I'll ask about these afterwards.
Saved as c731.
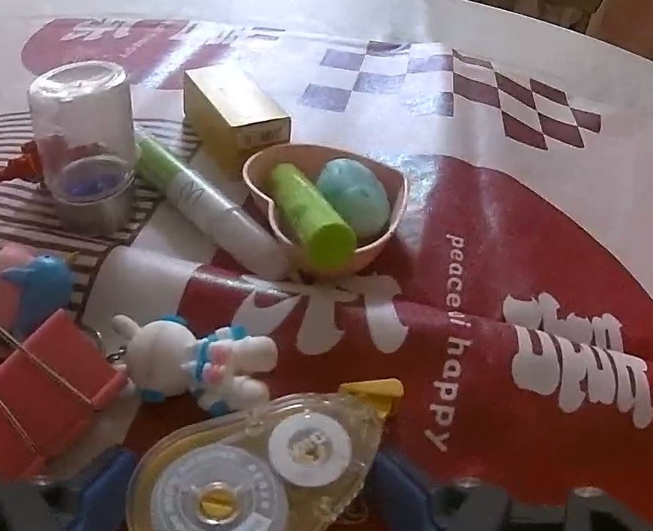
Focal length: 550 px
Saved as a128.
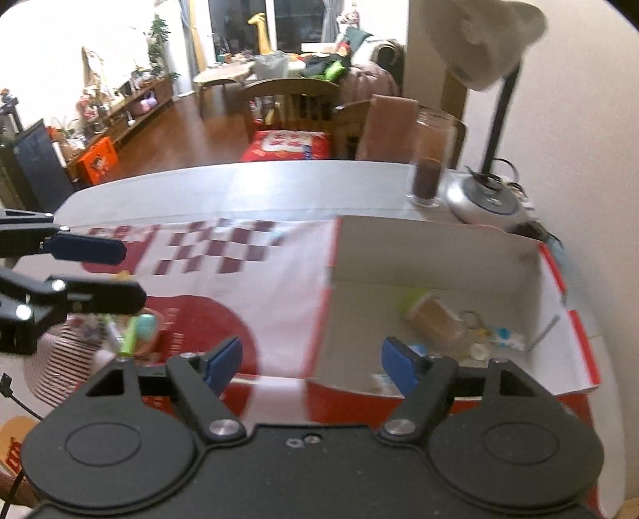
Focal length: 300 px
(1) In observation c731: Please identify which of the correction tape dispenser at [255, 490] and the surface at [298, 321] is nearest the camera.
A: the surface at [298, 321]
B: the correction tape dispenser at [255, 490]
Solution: B: the correction tape dispenser at [255, 490]
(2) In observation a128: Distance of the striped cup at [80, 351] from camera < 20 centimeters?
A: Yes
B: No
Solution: B: No
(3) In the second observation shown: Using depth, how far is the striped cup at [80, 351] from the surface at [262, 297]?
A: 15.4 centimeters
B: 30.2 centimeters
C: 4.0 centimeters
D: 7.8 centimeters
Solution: B: 30.2 centimeters
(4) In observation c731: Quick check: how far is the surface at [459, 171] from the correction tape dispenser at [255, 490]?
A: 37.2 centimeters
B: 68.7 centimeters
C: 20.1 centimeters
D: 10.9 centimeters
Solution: C: 20.1 centimeters
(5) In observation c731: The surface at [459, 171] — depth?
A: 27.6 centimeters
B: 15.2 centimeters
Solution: A: 27.6 centimeters
